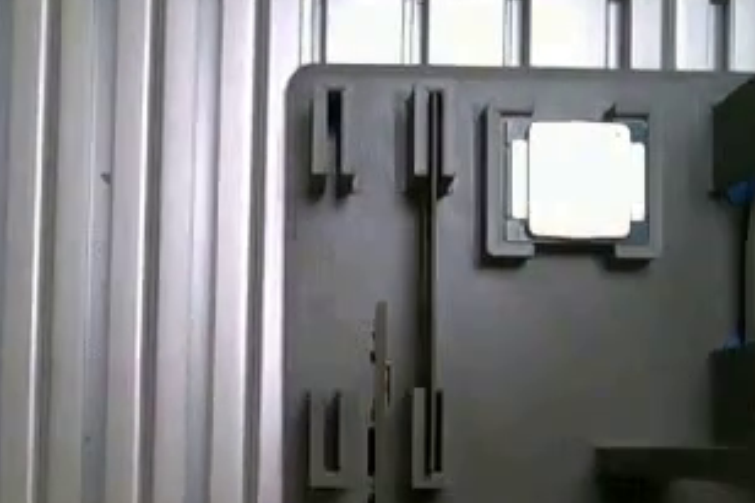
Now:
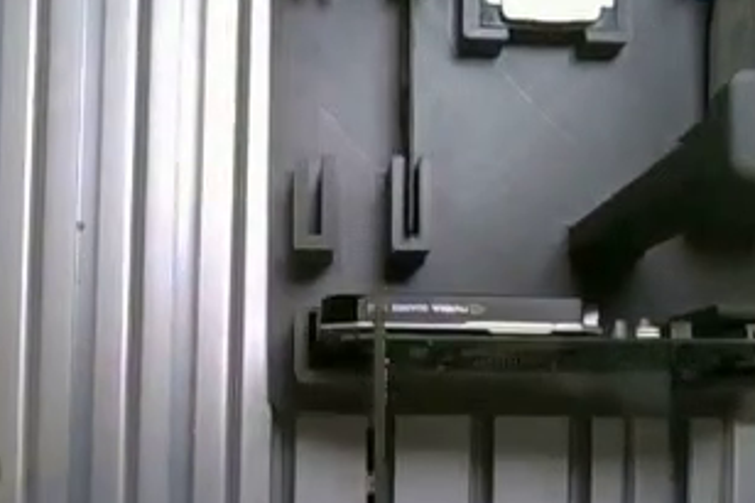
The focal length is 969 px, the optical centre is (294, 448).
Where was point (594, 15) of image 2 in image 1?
[624, 231]
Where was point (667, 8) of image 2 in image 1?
[700, 216]
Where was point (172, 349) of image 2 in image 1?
out of view
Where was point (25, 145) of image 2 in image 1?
[30, 359]
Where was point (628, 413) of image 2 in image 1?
out of view
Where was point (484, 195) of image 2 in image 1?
[508, 414]
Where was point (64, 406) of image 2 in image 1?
out of view
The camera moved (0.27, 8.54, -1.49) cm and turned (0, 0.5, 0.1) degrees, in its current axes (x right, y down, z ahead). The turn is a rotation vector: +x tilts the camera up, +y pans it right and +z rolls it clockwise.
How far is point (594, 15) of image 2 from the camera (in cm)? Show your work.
Match in image 1: (624, 231)
Lens distortion: small
Without the rotation = (624, 231) rotated by (0, -0.5, -0.1) degrees = (614, 231)
Disparity in y = 231 - 15 = 216 px
Pixels from centre = 231 - 448 = -217 px
Depth = (focal length × move down - pixels from centre × move ahead) / disparity = (969 × 8.54 - (-217) × (-1.49)) / 216 = (8275.26 - 323.33) / 216 = 7951.93 / 216 = 36.8 cm
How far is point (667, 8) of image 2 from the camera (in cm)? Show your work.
Match in image 1: (700, 216)
Lens distortion: small
Without the rotation = (700, 216) rotated by (0, -0.5, -0.1) degrees = (690, 216)
Disparity in y = 216 - 8 = 208 px
Pixels from centre = 216 - 448 = -232 px
Depth = (focal length × move down - pixels from centre × move ahead) / disparity = (969 × 8.54 - (-232) × (-1.49)) / 208 = (8275.26 - 345.68) / 208 = 7929.58 / 208 = 38.1 cm
